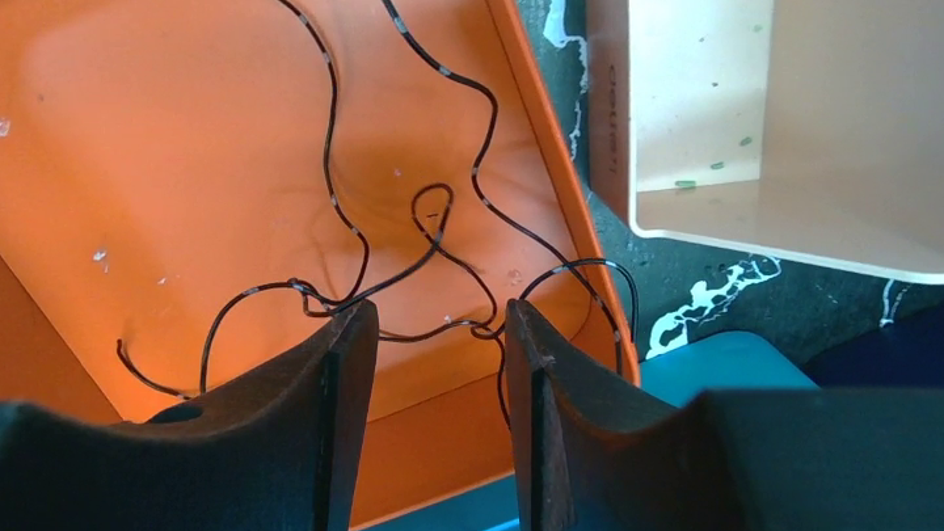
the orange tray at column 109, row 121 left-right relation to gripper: left
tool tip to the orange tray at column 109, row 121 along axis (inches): 2.5
